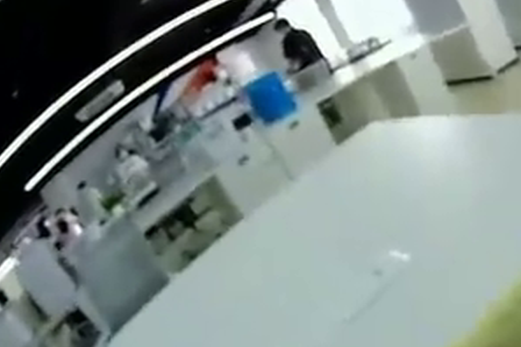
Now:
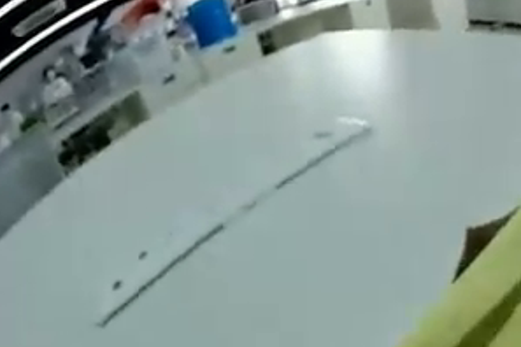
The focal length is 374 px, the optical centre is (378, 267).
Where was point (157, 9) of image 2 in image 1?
[214, 78]
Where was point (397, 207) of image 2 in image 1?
[425, 344]
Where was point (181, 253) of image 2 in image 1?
out of view
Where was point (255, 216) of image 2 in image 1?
out of view
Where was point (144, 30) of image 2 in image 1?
[206, 100]
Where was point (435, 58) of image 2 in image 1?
[467, 163]
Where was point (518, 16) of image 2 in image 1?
out of view
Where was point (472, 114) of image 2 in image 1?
[487, 242]
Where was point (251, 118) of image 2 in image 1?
[323, 243]
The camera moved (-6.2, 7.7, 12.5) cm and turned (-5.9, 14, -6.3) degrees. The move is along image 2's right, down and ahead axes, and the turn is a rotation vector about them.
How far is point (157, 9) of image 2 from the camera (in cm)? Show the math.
Same point in image 1: (214, 78)
Lens distortion: too large to triangulate
Estimated depth: about 395.7 cm
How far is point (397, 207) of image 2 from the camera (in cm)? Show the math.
Same point in image 1: (425, 344)
Lens distortion: small
Without the rotation = (425, 344) rotated by (5.9, -14, 6.3) degrees = (327, 304)
Disparity in y = 304 - 207 = 97 px
Pixels from centre = 304 - 267 = 37 px
Depth = (focal length * move down - pixels from centre * move ahead) / disparity = (374 * 7.7 - 37 * 12.5) / 97 = (2879.8 - 462.5) / 97 = 2417.3 / 97 = 24.9 cm
